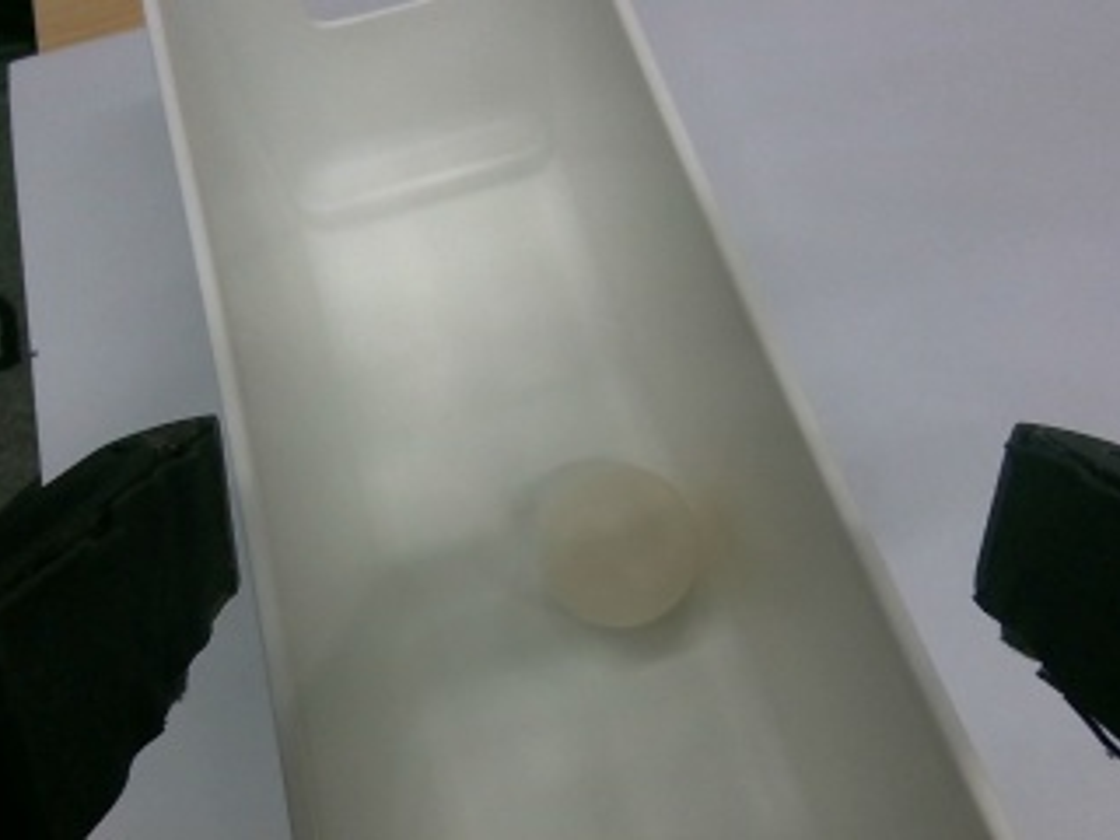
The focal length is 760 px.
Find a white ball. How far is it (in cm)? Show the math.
Position in the image: (621, 533)
Edges: (619, 463), (619, 624)
Size in pixels = 624 - 463 = 161 px
True size ~ 4.4 cm
Depth = focal length * true size / size in pixels = 760 * 4.4 / 161 = 20.8 cm
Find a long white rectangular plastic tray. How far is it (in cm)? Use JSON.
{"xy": [526, 470], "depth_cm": 21.8}
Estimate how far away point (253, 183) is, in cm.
20.6
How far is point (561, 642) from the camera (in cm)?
20.3
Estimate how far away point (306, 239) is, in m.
0.24
